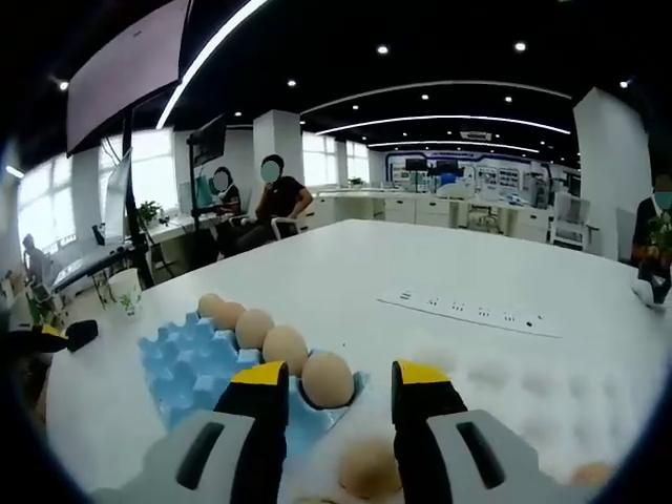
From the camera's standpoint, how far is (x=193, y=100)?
2393mm

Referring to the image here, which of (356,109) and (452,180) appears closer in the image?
(452,180)

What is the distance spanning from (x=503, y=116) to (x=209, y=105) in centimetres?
593.6

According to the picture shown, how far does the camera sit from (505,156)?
4528 millimetres

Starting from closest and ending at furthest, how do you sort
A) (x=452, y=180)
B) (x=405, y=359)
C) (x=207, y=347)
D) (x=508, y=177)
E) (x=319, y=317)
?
(x=207, y=347) < (x=405, y=359) < (x=319, y=317) < (x=452, y=180) < (x=508, y=177)

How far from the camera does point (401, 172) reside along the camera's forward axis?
581.0 centimetres

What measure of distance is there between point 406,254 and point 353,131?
19.959 ft

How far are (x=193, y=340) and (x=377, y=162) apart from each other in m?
6.643

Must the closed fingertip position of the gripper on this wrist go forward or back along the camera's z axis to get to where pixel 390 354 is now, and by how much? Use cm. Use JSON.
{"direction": "forward", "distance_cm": 9.2}

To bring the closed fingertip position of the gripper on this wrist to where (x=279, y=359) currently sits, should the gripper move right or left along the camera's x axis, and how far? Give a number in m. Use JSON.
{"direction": "left", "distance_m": 0.060}

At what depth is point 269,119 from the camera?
3475mm

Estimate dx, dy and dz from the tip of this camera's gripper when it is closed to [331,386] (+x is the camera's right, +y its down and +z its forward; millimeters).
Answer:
(-17, 35, 13)

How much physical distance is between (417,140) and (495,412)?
6753 mm

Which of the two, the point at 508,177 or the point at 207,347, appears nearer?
the point at 207,347

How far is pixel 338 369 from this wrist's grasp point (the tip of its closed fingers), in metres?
0.032

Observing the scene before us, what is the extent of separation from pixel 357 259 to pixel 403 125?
605.9cm

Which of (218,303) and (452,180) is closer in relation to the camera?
(218,303)

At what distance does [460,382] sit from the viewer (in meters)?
0.165

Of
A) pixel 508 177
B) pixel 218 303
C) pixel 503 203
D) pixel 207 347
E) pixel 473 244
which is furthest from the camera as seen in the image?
pixel 508 177

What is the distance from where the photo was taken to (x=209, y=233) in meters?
1.828

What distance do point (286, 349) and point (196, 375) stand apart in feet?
0.295

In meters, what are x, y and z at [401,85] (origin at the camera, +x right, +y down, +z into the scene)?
(1.073, -3.035, 2.837)

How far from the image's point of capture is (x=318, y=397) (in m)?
0.137

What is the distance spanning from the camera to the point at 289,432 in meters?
0.109

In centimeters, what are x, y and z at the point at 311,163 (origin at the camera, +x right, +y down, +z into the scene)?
(-77.9, -269.3, 567.6)

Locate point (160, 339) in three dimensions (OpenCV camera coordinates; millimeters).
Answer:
(-225, 99, 197)

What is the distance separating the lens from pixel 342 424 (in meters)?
0.115
